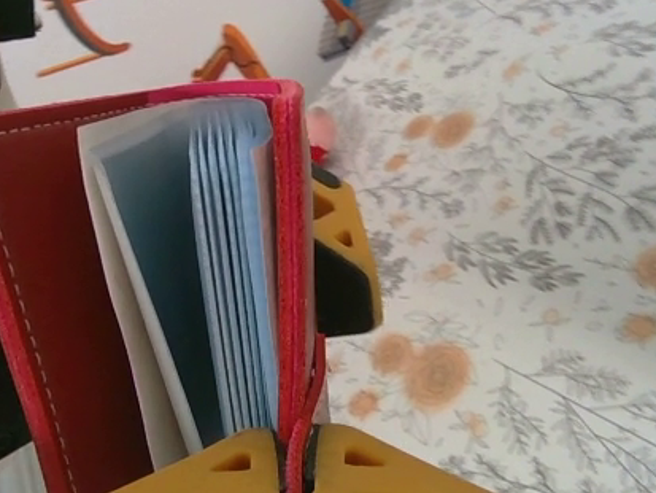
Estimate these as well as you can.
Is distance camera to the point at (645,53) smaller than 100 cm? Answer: Yes.
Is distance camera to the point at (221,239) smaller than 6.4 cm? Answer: No.
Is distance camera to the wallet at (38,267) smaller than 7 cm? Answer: No.
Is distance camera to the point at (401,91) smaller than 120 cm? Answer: Yes.
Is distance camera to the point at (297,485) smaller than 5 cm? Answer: No.
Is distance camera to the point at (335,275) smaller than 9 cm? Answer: No.
